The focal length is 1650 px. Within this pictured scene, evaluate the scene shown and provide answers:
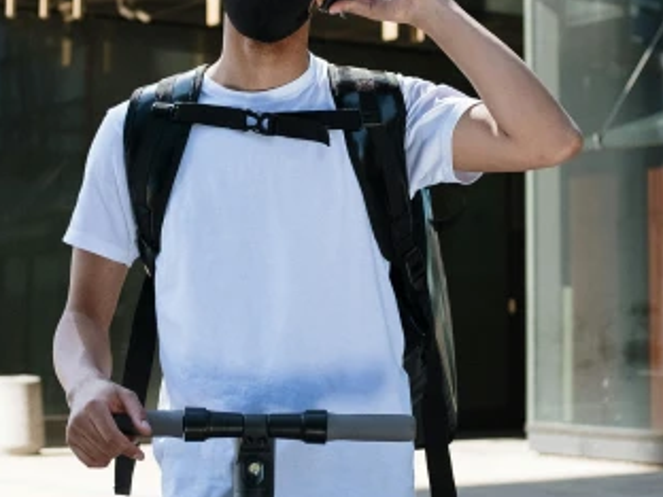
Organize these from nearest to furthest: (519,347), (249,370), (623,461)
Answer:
(249,370)
(623,461)
(519,347)

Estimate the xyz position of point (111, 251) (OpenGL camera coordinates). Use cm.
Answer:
(-36, -1, -268)

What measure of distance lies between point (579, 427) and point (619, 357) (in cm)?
89

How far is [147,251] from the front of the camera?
264cm

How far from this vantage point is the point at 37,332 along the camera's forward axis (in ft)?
57.6

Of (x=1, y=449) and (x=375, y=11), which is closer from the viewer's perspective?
(x=375, y=11)

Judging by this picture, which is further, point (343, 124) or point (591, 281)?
point (591, 281)

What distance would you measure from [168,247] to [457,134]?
1.66 feet

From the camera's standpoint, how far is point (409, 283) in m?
2.60

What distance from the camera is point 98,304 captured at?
9.01ft

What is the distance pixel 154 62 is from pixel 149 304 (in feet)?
51.8

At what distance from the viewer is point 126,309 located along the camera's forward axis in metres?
18.1

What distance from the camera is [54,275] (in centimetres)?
1762

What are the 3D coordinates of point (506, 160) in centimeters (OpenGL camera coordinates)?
(28, 14, -264)

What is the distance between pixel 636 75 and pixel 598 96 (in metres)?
0.57

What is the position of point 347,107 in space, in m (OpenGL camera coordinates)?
(0.03, 0.23, -2.63)

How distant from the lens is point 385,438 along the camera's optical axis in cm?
229

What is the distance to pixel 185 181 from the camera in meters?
2.58

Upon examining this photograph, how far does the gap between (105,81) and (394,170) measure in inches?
618

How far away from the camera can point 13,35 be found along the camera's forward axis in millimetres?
17413

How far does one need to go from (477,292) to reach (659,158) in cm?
604

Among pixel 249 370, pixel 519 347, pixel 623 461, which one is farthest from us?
pixel 519 347

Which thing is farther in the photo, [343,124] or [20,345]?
[20,345]
